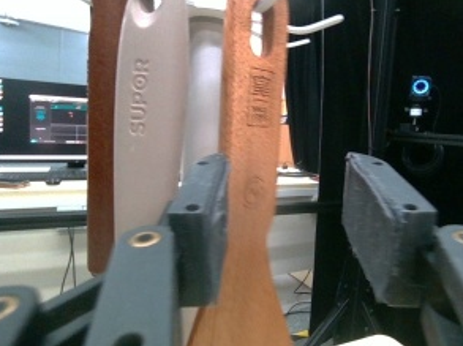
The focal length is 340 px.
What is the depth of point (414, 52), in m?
1.325
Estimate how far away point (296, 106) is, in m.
2.201
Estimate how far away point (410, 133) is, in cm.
132.5
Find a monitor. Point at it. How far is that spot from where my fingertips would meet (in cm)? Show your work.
Where the fingertips would meet: at (284, 182), depth ≈ 11.4 cm
Monitor: at (41, 108), depth ≈ 145.2 cm
Ahead = object depth − fingertip depth = 145.2 − 11.4 = 133.8 cm
Right of the fingertips ≈ -91.9 cm
Down from the fingertips ≈ -22.7 cm
Distance = √(ahead² + right² + down²) = √(133.8² + (-91.9)² + (-22.7)²) = 163.9 cm
